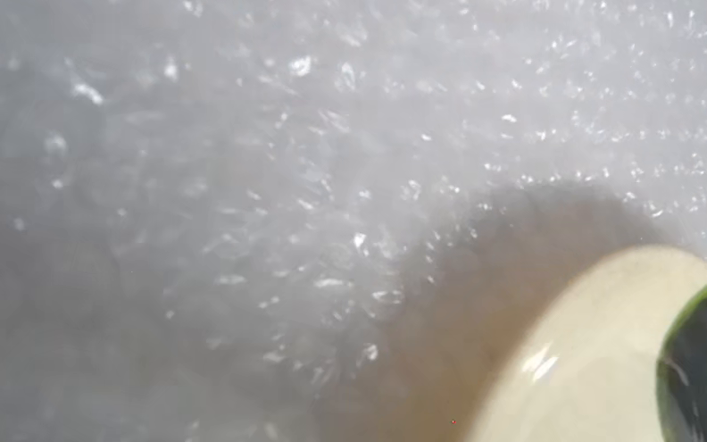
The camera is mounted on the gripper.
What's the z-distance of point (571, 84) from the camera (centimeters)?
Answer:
approx. 13.7 centimeters
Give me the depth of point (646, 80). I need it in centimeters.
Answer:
approx. 15.3 centimeters
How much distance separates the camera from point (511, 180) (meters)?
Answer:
approx. 0.126 meters
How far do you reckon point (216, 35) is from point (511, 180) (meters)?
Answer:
approx. 0.063 meters
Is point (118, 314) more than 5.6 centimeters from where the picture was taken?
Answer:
yes
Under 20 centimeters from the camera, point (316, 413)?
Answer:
yes
